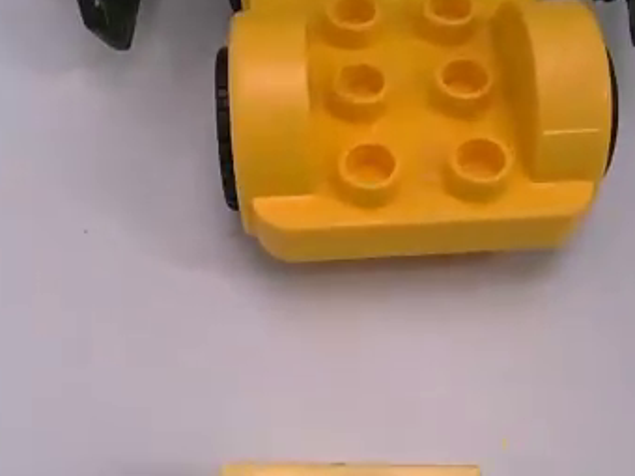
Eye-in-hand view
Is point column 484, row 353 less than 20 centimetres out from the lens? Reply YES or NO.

YES

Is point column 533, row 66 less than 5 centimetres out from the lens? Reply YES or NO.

NO

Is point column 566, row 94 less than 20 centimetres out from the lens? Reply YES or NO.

YES

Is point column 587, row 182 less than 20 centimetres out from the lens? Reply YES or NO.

YES

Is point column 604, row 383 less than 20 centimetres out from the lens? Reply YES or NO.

YES

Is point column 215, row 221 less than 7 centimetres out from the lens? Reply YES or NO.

NO

